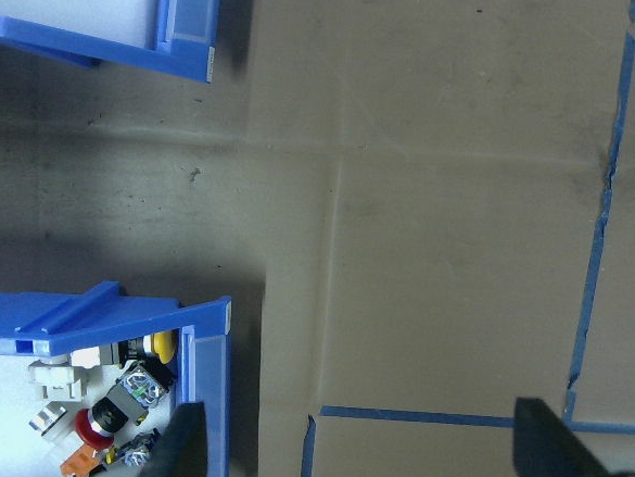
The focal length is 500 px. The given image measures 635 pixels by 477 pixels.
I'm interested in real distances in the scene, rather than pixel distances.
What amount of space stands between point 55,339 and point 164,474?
246mm

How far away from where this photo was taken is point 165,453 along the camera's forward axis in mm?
120

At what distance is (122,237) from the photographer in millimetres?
443

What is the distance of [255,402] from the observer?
47.0 cm

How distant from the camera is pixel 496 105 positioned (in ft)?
1.40

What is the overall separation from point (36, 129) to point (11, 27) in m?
0.16

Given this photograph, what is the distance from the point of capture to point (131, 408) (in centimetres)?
41.5

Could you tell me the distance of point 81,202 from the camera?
43.8cm

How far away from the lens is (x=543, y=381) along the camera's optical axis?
46.9 cm

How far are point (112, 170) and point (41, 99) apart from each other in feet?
0.27

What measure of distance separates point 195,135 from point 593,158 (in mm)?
345

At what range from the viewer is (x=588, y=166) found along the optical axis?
435mm

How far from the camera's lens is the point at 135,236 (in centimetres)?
44.3

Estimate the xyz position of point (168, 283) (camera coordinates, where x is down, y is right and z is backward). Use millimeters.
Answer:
(40, -133, -450)

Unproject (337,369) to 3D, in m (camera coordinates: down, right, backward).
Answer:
(0.121, 0.018, -0.465)

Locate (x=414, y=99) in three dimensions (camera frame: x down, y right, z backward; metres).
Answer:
(-0.118, 0.082, -0.424)

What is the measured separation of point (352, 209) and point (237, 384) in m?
0.19
